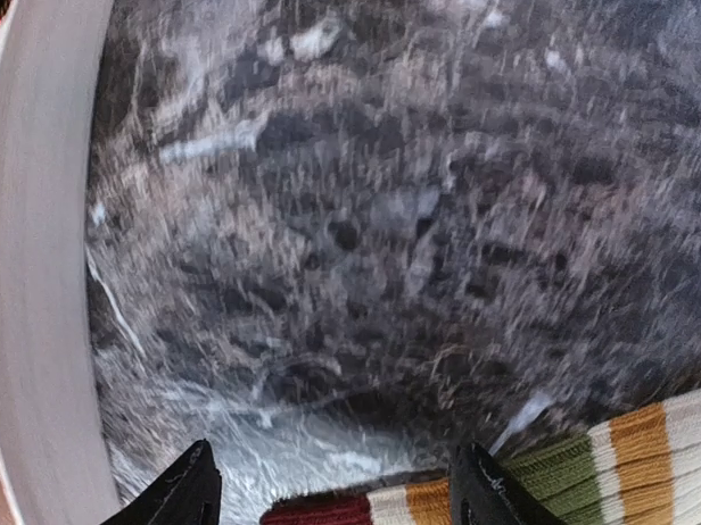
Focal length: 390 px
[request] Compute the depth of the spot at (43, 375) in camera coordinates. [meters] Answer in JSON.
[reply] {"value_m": 0.114}
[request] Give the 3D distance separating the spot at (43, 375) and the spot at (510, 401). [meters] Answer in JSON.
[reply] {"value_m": 0.163}
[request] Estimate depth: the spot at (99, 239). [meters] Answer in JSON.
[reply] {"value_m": 0.139}
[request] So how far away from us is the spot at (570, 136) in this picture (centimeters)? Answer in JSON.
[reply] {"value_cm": 9.0}
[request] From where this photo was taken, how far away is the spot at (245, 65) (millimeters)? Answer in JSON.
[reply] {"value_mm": 119}
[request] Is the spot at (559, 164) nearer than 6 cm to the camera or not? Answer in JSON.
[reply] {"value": false}
